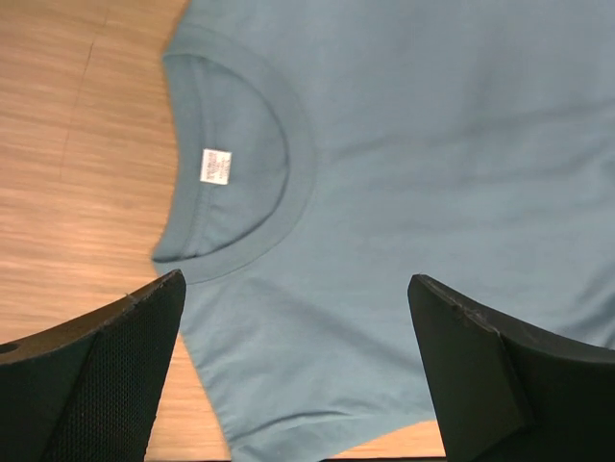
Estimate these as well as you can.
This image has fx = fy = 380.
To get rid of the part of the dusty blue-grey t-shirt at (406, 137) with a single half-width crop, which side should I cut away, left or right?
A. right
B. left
A
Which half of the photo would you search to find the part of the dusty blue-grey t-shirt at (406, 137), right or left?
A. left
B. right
B
